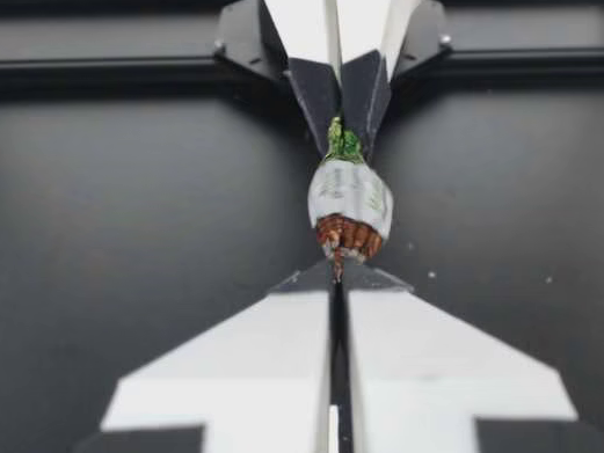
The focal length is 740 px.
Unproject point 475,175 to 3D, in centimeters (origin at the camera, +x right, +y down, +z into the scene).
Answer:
(11.9, -3.5, 50.4)

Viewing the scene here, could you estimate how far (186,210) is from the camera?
0.49m

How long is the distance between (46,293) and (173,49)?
0.30 metres

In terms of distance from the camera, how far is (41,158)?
1.809 ft

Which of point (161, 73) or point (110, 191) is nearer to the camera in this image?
point (110, 191)

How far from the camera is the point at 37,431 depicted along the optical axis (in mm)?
370

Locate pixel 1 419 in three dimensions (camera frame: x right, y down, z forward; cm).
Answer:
(-15.0, 9.7, 37.7)

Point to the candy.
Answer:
(349,196)

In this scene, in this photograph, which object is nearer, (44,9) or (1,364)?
(1,364)

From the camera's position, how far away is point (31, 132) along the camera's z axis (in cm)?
57.8

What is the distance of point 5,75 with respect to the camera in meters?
0.62

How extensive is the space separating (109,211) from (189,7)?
313 millimetres

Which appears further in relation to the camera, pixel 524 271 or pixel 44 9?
pixel 44 9

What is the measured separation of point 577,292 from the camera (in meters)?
0.41

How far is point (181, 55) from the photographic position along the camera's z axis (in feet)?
2.03

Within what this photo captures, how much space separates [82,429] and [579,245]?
30.1cm

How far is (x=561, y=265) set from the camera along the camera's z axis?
0.43m

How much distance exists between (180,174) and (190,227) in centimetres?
6.0
